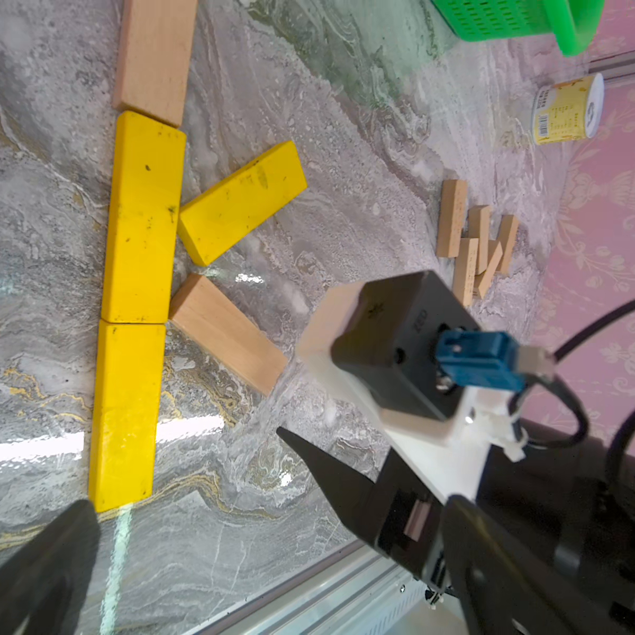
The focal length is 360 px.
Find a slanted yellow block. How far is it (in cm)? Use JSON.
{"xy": [242, 200], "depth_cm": 20.3}
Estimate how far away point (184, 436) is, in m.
0.221
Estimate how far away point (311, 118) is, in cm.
24.6
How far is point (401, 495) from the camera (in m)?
0.149
